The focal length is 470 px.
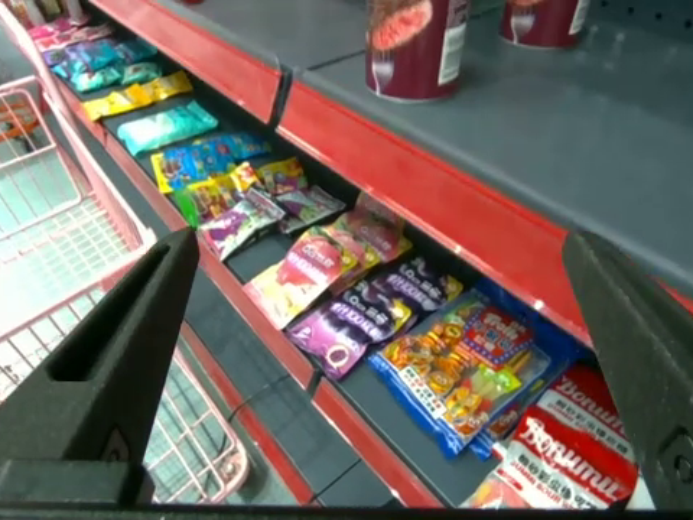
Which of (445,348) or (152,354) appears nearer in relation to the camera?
(152,354)

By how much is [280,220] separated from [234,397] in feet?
1.562

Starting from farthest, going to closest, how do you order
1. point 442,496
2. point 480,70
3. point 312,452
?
1. point 312,452
2. point 442,496
3. point 480,70

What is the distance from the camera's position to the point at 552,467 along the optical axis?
0.521 metres

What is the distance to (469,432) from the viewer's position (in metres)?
0.554

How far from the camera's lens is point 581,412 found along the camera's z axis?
1.922 ft

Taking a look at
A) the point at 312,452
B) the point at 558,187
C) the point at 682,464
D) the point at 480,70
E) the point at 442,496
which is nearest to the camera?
the point at 682,464

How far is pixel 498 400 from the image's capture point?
58.2 cm

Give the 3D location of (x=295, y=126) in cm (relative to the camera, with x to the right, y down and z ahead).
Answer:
(-3.6, -9.6, 34.3)

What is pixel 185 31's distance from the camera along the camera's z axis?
0.458 metres

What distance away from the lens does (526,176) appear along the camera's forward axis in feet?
0.854

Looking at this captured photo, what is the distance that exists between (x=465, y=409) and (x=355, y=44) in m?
0.423

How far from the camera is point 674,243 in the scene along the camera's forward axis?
22.2 centimetres

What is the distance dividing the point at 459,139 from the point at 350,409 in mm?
433

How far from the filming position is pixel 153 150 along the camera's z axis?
3.499ft

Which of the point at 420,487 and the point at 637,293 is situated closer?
the point at 637,293

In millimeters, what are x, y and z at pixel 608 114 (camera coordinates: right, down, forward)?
(173, -95, 314)

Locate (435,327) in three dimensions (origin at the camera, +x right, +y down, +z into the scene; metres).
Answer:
(0.124, 0.093, 0.659)

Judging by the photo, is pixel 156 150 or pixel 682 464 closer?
pixel 682 464

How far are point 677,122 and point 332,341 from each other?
47.5cm

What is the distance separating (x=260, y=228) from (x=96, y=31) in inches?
45.50

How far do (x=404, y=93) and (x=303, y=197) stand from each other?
0.644 metres

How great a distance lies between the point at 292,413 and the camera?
1.054 m
